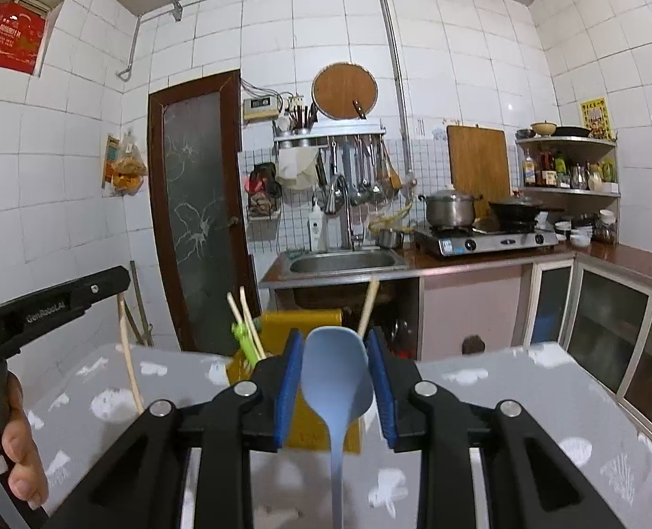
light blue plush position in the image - not in the image
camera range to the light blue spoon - 119 millimetres
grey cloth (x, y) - column 496, row 387
